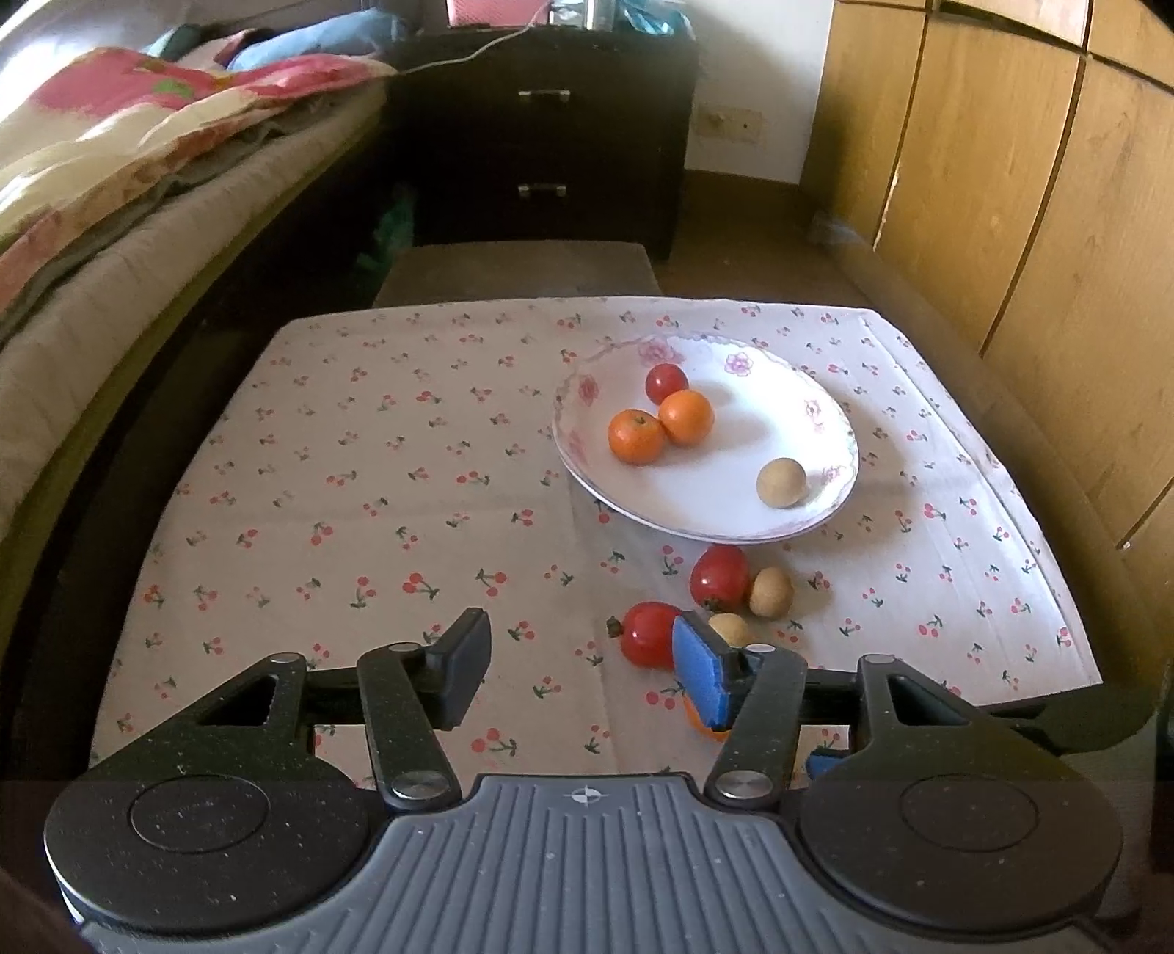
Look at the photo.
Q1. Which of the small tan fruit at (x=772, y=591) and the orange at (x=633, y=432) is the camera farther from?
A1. the orange

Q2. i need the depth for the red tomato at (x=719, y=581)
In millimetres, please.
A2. roughly 252 mm

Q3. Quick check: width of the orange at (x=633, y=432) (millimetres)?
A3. roughly 33 mm

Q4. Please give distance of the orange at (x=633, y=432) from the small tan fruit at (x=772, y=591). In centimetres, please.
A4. roughly 12 cm

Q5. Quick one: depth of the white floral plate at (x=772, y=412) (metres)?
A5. roughly 0.35 m

